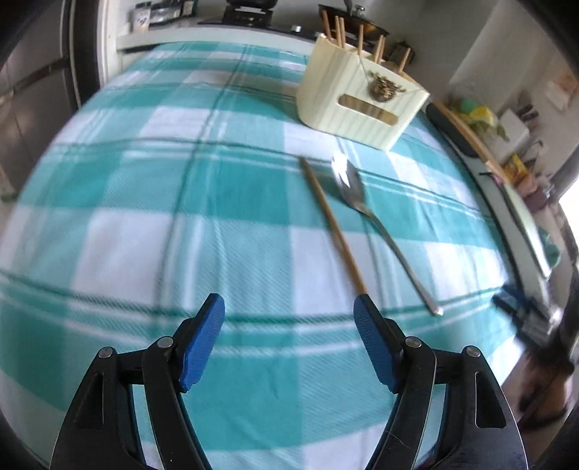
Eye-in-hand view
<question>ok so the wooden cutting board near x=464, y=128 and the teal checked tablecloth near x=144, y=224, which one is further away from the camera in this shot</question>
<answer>the wooden cutting board</answer>
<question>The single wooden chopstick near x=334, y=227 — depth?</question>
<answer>20 cm</answer>
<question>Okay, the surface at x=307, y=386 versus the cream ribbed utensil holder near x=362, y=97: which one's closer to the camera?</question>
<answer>the surface at x=307, y=386</answer>
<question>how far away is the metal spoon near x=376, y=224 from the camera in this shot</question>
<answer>22 cm</answer>
